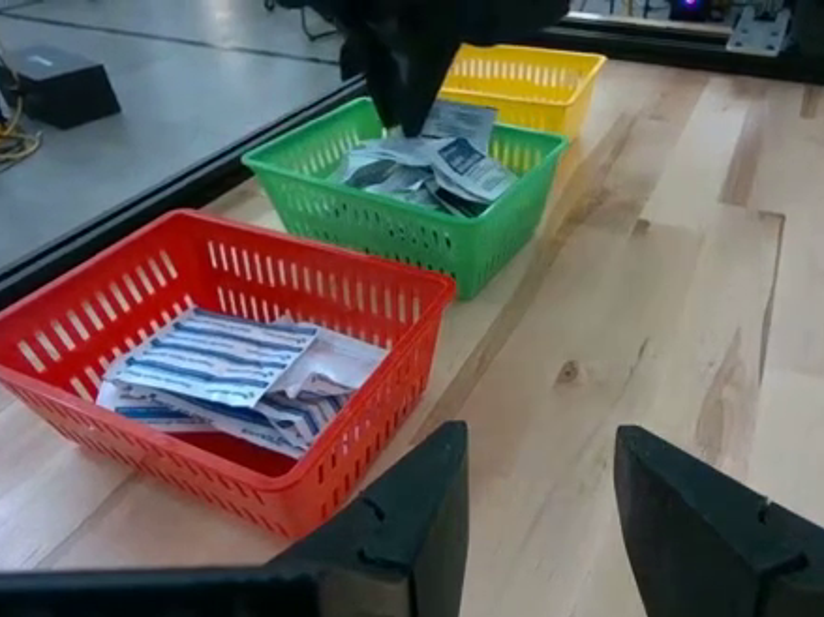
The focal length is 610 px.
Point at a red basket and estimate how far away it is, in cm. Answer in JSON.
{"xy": [220, 265], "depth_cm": 29.2}
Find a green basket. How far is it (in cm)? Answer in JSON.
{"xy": [462, 246], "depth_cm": 30.5}
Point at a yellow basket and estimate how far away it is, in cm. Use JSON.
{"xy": [534, 83], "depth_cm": 49.5}
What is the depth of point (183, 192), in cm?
39.6
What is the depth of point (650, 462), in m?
0.090
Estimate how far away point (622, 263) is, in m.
0.356
